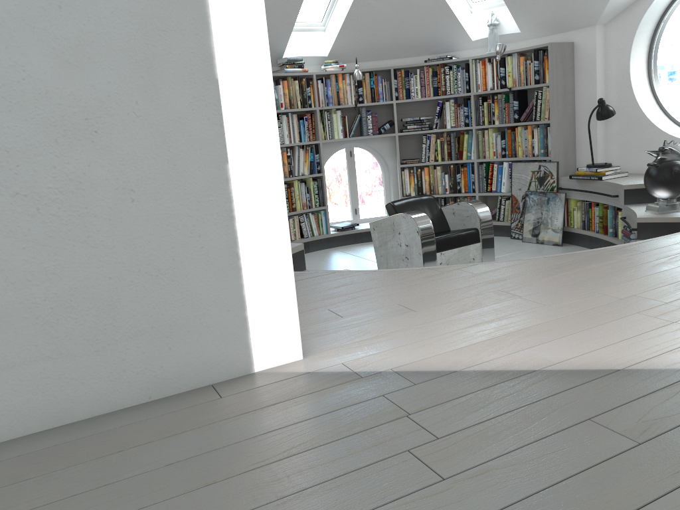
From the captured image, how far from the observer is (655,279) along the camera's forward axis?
2341 mm

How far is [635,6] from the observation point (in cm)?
557

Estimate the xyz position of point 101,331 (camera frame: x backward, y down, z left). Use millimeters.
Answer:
(-1570, 252, 635)

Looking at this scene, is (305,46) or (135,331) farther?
(305,46)

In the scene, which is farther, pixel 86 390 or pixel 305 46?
pixel 305 46

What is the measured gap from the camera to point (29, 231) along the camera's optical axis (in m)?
1.46

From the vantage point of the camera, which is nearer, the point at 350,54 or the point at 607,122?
the point at 607,122

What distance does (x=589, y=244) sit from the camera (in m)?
5.84

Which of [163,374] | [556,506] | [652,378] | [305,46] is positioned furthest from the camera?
[305,46]

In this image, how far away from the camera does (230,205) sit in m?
1.69

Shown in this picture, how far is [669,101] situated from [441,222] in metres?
21.9

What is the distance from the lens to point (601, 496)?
3.52ft

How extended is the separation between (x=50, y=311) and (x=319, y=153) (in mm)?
5545

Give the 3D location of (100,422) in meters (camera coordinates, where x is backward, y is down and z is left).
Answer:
(-1.55, 0.49, 0.63)

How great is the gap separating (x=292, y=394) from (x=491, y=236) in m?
3.87

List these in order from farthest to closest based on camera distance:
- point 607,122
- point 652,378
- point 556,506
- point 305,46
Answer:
point 305,46
point 607,122
point 652,378
point 556,506

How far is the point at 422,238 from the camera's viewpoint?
476 cm

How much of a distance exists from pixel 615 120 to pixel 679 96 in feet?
66.2

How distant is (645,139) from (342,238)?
3.39 metres

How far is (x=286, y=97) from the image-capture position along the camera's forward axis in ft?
21.5

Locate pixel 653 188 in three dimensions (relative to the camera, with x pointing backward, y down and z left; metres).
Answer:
(-4.55, -0.37, -2.42)

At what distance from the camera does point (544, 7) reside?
5904 mm

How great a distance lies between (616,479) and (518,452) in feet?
0.63
